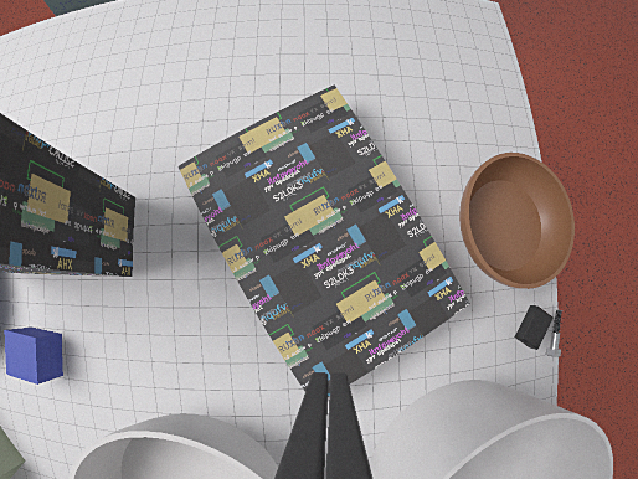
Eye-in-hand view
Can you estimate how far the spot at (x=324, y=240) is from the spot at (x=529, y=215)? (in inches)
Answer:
7.1
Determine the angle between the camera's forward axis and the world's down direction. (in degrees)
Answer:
8
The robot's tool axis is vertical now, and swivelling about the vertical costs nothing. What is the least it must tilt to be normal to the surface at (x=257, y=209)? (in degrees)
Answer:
0
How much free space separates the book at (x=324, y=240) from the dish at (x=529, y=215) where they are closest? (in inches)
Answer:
0.9
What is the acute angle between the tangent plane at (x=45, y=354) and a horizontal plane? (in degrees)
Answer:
90
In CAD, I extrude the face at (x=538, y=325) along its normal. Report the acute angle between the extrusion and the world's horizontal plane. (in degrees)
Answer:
89
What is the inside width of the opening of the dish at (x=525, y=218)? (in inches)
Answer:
3.9
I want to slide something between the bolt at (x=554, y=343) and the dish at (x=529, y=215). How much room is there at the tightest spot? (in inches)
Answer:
1.5
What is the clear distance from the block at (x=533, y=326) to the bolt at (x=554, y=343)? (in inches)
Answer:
0.2
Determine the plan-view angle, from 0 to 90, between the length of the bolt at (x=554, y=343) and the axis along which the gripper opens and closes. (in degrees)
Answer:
83
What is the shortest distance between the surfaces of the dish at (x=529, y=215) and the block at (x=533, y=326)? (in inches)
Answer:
0.8
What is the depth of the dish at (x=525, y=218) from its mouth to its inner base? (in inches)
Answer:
1.1
